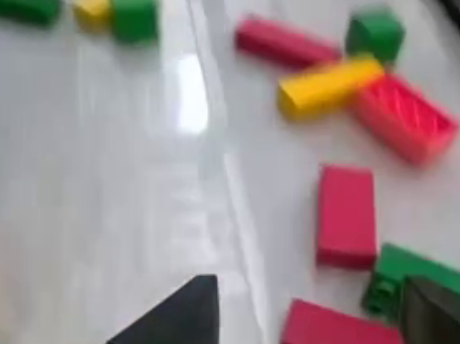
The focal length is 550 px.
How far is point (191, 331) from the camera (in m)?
0.082
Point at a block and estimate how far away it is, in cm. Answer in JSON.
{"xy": [345, 221], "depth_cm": 29.5}
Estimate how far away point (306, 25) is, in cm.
43.6
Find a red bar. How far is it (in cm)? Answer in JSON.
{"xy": [268, 39], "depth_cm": 39.3}
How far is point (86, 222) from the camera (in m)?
0.301
